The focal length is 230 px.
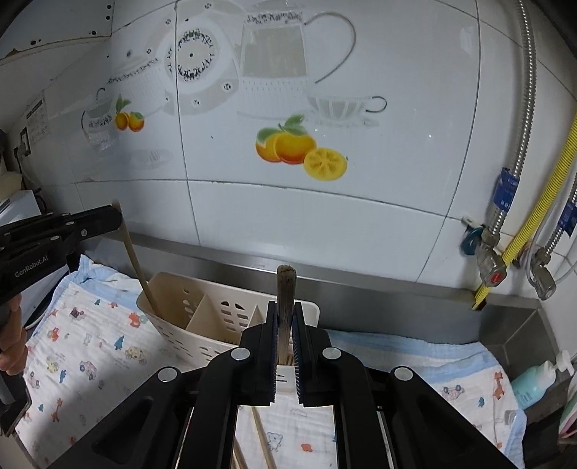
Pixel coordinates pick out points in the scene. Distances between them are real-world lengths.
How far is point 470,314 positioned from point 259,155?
1.281 ft

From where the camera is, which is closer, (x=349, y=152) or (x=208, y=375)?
(x=208, y=375)

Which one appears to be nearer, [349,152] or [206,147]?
[349,152]

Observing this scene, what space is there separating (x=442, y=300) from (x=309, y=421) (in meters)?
0.250

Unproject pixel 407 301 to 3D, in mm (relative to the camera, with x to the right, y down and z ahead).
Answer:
(168, 91, 290)

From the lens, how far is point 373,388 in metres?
0.060

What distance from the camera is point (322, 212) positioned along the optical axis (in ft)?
0.899

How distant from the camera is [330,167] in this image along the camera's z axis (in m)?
0.242

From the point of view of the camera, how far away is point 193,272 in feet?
1.122

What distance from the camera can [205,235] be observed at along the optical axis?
1.098 ft

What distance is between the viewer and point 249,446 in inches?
7.84

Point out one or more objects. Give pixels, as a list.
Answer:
- caddy (191, 307)
- darker chopstick (285, 296)

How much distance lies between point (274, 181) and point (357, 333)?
0.263m

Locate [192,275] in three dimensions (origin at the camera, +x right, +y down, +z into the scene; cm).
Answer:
(-15.2, 6.4, 34.6)

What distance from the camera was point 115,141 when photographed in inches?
10.54

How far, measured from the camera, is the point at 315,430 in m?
0.222

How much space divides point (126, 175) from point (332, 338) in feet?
1.372

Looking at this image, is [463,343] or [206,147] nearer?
[206,147]
